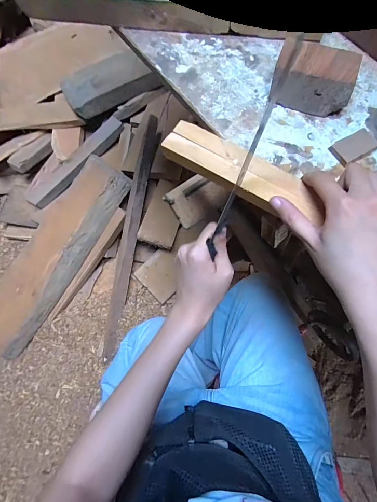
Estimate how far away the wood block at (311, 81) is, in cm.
33.8
